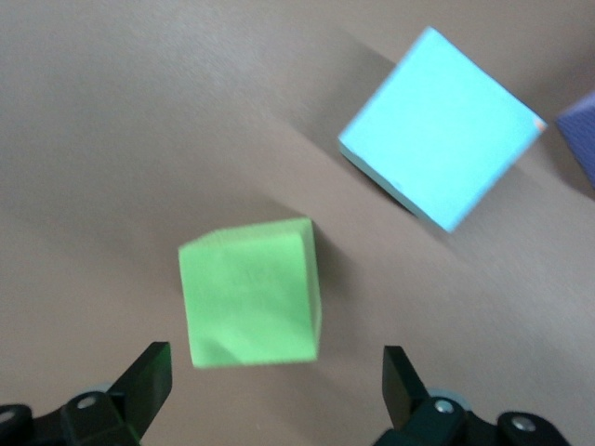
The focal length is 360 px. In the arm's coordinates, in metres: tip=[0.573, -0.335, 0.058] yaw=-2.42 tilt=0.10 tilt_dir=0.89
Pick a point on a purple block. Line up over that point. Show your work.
Purple block: at (575, 123)
Going straight down, the gripper lands at: (278, 360)
Offset right in the image ~ 0.148 m
Offset up in the image ~ 0.111 m
Image right, in the arm's axes = (cos(yaw), sin(yaw)) = (cos(-2.42), sin(-2.42)) = (-0.751, -0.661)
Image up, in the arm's axes = (-sin(yaw), cos(yaw)) = (0.661, -0.751)
Move = offset right * image right + offset up * image up = 0.148 * (-0.751, -0.661) + 0.111 * (0.661, -0.751) = (-0.038, -0.181) m
Goal = tip + move = (0.573, -0.335) + (-0.038, -0.181) = (0.535, -0.516) m
Distance to move = sqrt((-0.038)**2 + (-0.181)**2) = 0.185 m
Already lined up (within 0.02 m)? 0.185 >= 0.02, so no
